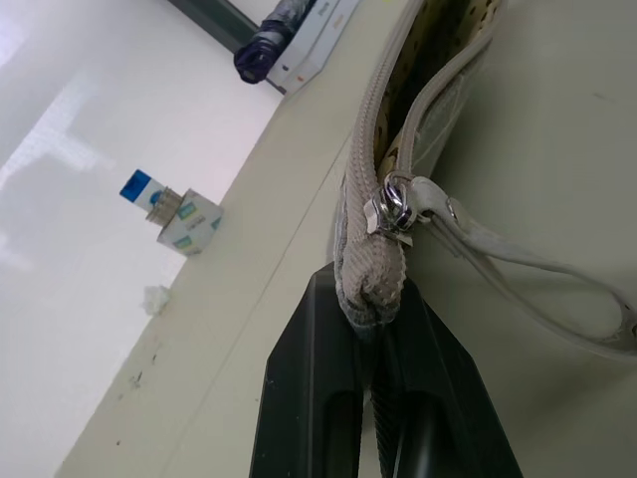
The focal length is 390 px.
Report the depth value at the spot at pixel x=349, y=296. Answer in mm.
Somewhere near 65 mm.
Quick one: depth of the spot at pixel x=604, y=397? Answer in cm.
Close to 8.2 cm.
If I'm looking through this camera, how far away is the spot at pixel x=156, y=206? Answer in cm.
Close to 54.0 cm.
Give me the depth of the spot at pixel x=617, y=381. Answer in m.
Approximately 0.082 m.
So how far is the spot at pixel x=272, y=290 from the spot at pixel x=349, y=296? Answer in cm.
My estimate is 22.5 cm.
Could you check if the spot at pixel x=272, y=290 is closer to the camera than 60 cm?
yes
